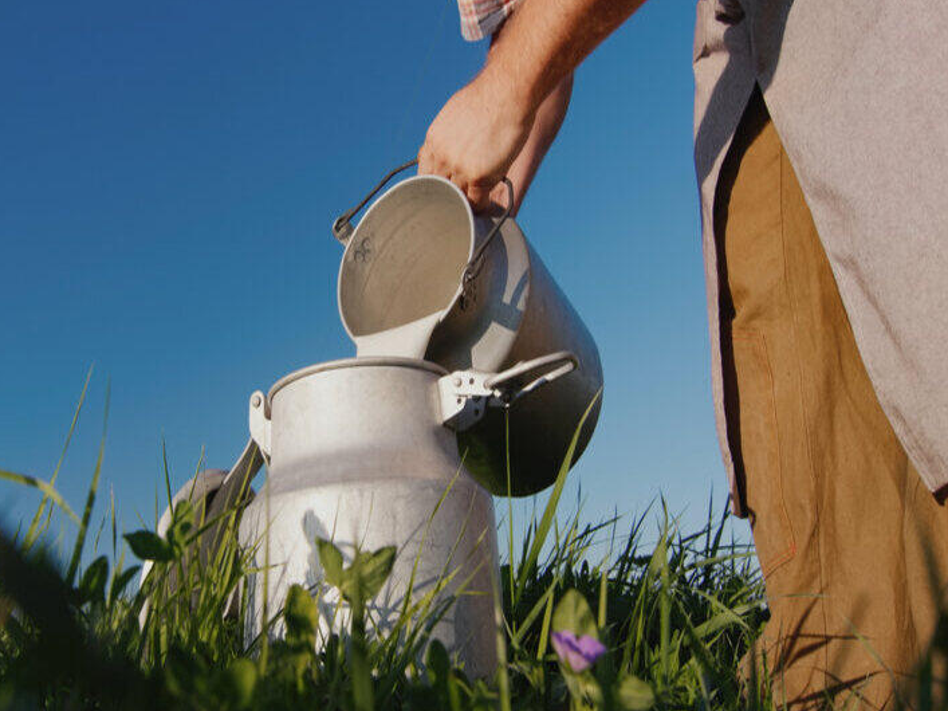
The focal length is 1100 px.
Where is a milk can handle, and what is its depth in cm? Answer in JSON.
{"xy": [530, 369], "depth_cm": 128.9}
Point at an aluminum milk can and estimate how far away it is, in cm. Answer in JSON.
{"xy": [382, 493], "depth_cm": 110.9}
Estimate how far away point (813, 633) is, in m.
1.186
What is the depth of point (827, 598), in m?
1.190
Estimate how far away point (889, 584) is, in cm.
116.1
